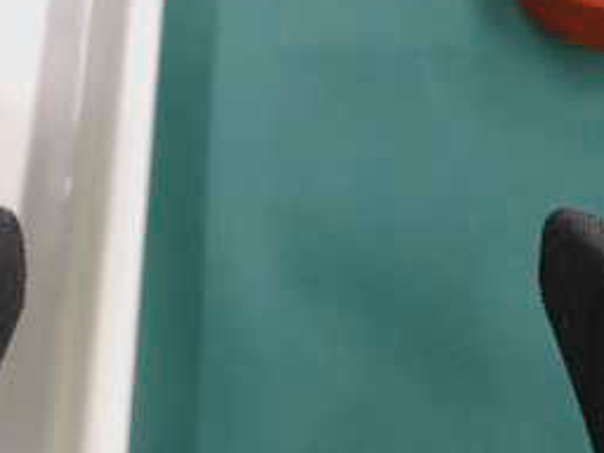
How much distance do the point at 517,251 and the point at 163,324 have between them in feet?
0.332

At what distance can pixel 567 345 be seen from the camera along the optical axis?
0.508ft

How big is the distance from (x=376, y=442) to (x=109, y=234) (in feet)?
0.286

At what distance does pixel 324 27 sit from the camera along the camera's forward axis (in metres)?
0.472

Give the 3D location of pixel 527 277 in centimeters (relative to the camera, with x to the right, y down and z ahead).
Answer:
(6.2, 1.4, 41.9)

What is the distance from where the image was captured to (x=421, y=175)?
17.28 inches

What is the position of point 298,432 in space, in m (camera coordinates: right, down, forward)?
(-0.001, 0.054, 0.391)

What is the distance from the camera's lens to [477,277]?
419 millimetres

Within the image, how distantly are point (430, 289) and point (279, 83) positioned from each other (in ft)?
0.281

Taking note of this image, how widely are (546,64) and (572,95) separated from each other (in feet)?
0.046

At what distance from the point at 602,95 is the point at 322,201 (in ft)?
0.308

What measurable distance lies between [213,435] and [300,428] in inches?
0.90

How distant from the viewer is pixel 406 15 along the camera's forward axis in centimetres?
47.5

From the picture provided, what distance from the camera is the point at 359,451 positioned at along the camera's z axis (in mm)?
389

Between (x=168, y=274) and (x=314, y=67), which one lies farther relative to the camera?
(x=314, y=67)

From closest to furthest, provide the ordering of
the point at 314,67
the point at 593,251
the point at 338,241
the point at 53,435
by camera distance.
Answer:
the point at 593,251 → the point at 53,435 → the point at 338,241 → the point at 314,67

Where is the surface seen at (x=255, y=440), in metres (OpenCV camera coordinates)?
(-0.012, 0.055, 0.390)

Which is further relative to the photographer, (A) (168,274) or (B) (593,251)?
(A) (168,274)

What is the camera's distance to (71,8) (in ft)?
1.562

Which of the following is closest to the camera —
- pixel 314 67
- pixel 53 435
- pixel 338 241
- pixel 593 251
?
pixel 593 251

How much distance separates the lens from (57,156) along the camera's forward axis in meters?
0.441

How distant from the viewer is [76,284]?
0.411m

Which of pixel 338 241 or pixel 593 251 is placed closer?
pixel 593 251
